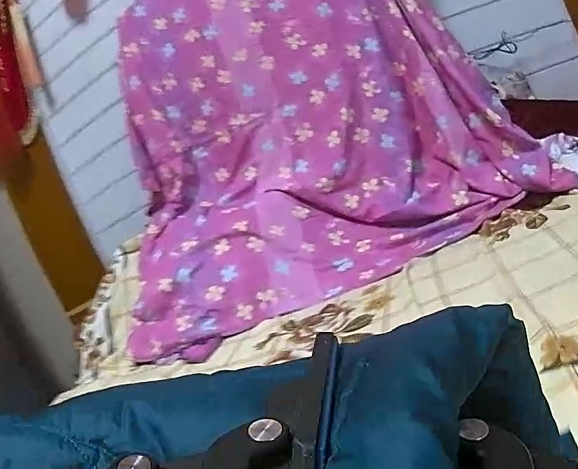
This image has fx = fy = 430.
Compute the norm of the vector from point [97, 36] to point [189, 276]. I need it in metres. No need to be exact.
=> ~0.96 metres.
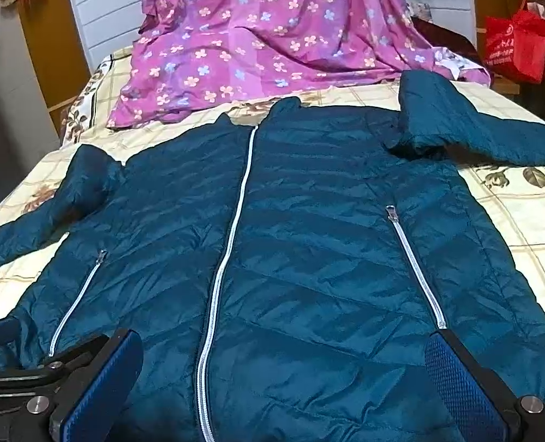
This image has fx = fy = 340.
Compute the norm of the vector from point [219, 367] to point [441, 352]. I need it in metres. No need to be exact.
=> ~0.17 metres.
